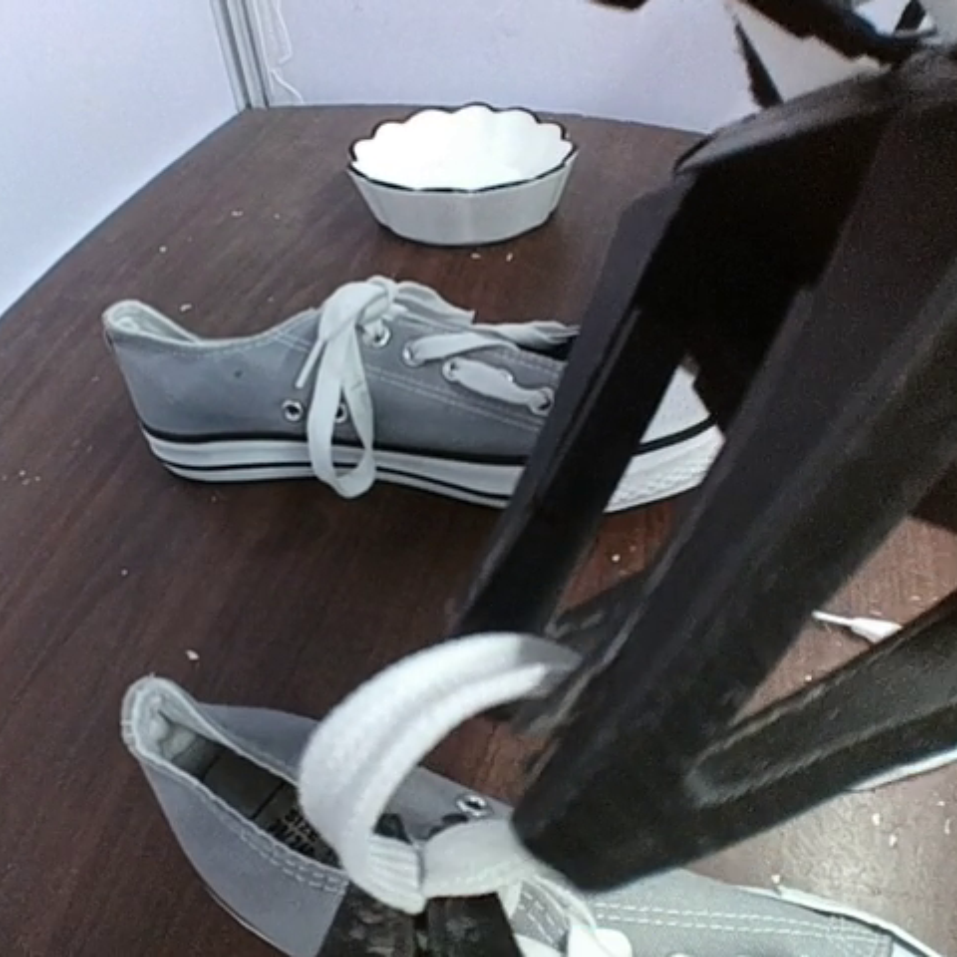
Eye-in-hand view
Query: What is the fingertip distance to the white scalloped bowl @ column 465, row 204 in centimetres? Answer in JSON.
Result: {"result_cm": 33.1}
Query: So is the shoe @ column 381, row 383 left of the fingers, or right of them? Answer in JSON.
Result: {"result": "left"}
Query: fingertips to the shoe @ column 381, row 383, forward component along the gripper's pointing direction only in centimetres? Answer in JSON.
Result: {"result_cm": 16.8}
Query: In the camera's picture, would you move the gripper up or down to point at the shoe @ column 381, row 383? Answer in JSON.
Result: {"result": "up"}
